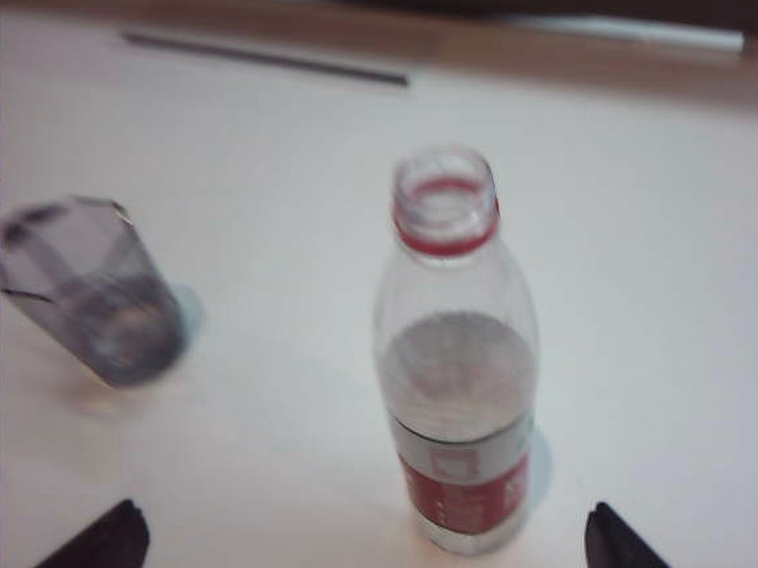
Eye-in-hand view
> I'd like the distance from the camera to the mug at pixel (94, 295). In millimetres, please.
The z-distance from the camera to the mug at pixel (94, 295) is 346 mm.
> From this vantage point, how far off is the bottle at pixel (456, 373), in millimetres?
Looking through the camera, the bottle at pixel (456, 373) is about 204 mm away.
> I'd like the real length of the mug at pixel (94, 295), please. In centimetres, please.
The longest side of the mug at pixel (94, 295) is approximately 12.9 cm.
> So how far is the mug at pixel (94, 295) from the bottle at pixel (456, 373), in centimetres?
The mug at pixel (94, 295) and the bottle at pixel (456, 373) sit about 24.7 cm from each other.
